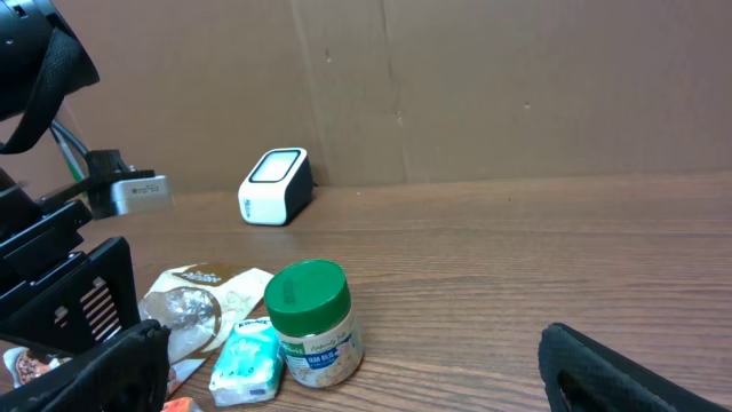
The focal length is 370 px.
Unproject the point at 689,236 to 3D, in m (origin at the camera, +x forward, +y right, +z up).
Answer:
(0.391, 0.347, -0.034)

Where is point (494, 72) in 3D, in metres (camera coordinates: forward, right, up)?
(0.532, 0.190, 0.190)

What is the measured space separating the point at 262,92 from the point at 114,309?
1.701 ft

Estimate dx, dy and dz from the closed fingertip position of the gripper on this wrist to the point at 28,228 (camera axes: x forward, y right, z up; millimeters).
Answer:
(90, -168, 23)

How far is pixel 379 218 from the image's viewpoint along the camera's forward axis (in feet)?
1.81

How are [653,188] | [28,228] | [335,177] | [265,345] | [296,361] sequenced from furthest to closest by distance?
[335,177]
[653,188]
[265,345]
[296,361]
[28,228]

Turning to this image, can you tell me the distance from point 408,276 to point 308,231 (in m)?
0.20

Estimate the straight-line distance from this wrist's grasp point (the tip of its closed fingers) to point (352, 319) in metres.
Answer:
0.21

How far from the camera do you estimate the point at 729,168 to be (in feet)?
1.64

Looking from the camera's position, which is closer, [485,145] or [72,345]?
[72,345]

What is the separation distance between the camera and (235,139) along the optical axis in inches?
28.57

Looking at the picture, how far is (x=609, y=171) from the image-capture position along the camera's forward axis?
546 mm

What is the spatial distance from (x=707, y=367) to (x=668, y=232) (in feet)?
0.62

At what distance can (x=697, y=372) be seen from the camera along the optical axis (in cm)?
26.0

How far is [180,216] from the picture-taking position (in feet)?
2.28

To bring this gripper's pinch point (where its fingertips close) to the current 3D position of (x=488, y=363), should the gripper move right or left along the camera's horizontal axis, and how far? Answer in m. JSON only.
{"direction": "right", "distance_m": 0.101}

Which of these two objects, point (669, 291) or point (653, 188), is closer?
point (669, 291)

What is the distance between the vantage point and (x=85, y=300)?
7.93 inches

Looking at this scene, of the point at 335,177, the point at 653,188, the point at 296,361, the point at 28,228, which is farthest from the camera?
the point at 335,177

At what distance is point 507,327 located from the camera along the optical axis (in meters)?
0.33

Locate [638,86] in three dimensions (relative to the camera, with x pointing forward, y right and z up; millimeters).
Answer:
(488, 367, 157)

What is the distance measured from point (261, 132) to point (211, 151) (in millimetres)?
138

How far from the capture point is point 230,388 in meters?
0.29

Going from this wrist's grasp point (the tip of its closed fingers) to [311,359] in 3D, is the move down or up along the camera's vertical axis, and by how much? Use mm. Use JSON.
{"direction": "down", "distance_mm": 84}

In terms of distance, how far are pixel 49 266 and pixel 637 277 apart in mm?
455

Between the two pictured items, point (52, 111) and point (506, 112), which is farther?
point (506, 112)

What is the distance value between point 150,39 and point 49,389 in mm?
787
